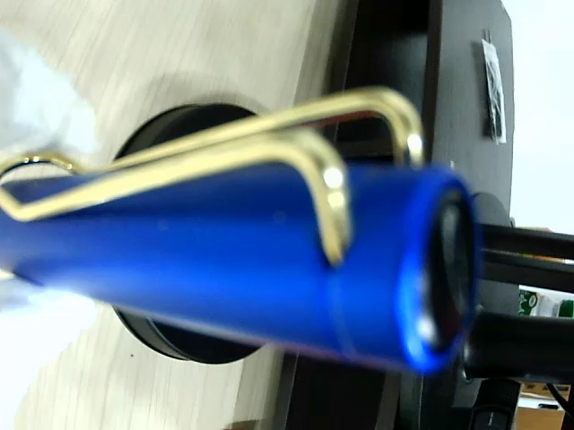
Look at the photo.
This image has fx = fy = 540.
quick q: the point at x=94, y=124 under 6 inches from the cam?
=> No
Which would the camera see as farther away: the point at x=360, y=146 or the point at x=96, y=341? Tell me briefly.
=> That would be the point at x=360, y=146.
Give me the depth of the point at x=58, y=73. Tell me briefly.
=> 9.7 inches or so.
which of the point at x=449, y=53 and the point at x=88, y=147 does the camera see from farther away
Tell me briefly.
=> The point at x=449, y=53 is further away.
Roughly how far is the point at x=88, y=147 from the point at x=360, y=146 in the actual scene? Tell me briefly.
=> The distance is about 7.5 inches.
Find the distance between the point at x=473, y=82 and the camera. Tell me briefly.
=> About 15.8 inches from the camera.
